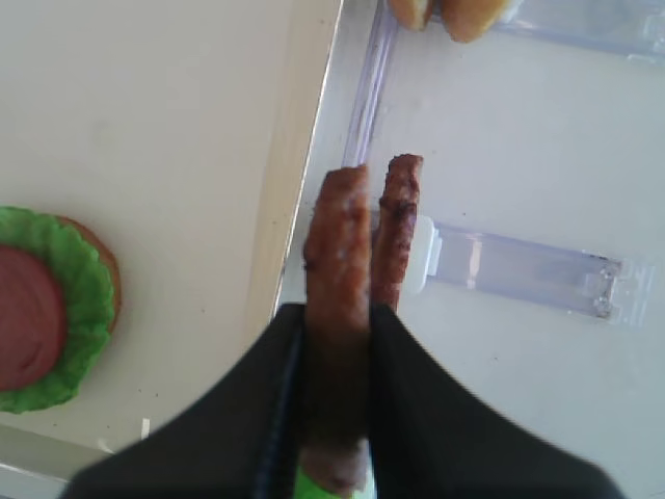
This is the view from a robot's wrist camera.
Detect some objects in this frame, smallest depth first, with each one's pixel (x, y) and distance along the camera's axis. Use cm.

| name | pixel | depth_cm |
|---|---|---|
| clear plastic holder | [634, 29] | 28.2 |
| toy burger with lettuce | [60, 300] | 28.5 |
| clear plastic holder | [616, 291] | 28.8 |
| green plastic object | [85, 282] | 28.9 |
| clear plastic holder | [384, 27] | 29.2 |
| brown bread bun | [107, 258] | 29.9 |

